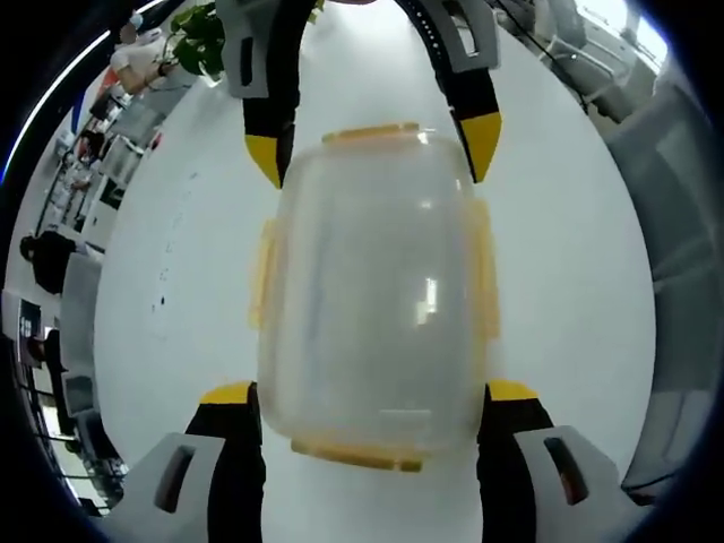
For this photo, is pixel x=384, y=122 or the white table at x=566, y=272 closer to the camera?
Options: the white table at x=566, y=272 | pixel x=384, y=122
the white table at x=566, y=272

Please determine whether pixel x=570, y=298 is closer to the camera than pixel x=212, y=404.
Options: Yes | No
No

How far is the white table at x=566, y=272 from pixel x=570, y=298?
21 mm.

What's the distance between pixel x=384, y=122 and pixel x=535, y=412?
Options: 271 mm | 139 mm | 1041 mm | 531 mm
271 mm

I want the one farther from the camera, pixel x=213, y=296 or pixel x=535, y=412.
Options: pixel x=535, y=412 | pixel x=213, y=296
pixel x=213, y=296

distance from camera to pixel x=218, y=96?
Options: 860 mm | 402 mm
402 mm

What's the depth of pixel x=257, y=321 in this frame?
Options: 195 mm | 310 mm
195 mm

